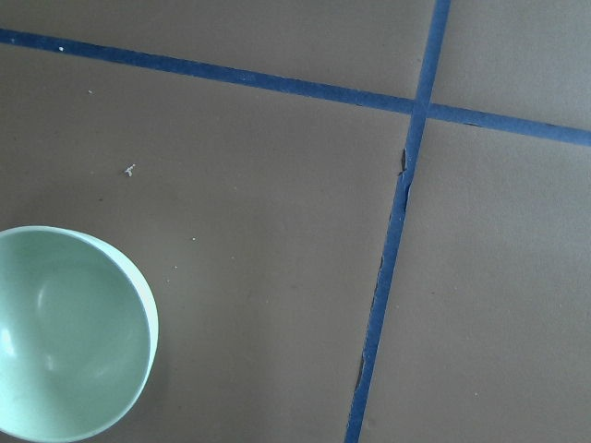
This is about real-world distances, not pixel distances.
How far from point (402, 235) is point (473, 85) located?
110 millimetres

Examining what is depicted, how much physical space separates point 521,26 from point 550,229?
0.445 feet

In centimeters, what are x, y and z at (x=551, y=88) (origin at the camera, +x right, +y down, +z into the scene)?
(16.8, -8.7, 28.0)

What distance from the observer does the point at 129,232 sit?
0.984ft

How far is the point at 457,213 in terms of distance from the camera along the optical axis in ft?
0.951

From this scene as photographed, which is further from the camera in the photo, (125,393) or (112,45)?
(112,45)

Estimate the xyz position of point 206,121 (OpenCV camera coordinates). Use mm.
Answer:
(-61, -67, 290)

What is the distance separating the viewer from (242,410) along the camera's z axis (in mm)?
309

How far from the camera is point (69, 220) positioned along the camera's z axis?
30.1 centimetres

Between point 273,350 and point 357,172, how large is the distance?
13.9 centimetres

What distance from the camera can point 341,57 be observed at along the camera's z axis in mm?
283

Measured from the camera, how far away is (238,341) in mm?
304

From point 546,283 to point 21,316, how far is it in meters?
0.356

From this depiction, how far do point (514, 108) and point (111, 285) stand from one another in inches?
11.60

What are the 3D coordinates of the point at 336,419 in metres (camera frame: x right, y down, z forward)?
(0.029, 0.143, 0.307)

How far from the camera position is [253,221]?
296mm

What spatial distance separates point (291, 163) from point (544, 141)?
16.9 centimetres

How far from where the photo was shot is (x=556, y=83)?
0.917 feet

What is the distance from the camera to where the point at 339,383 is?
0.998 ft

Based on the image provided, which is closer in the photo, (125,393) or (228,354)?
(125,393)

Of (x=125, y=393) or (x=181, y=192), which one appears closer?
(x=125, y=393)
